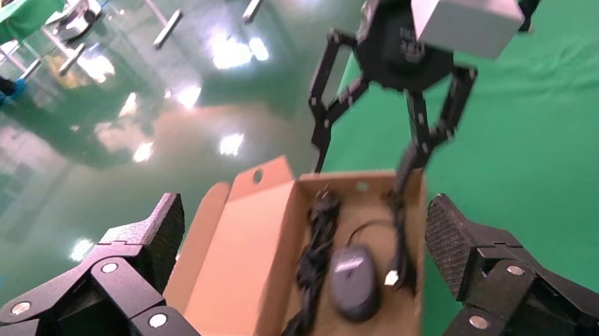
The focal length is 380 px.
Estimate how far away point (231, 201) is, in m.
0.681
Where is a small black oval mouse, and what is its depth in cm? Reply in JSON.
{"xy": [351, 272], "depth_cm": 46.9}
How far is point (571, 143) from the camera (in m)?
0.481
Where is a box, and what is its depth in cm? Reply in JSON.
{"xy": [233, 291], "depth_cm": 56.8}
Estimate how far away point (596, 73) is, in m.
0.521
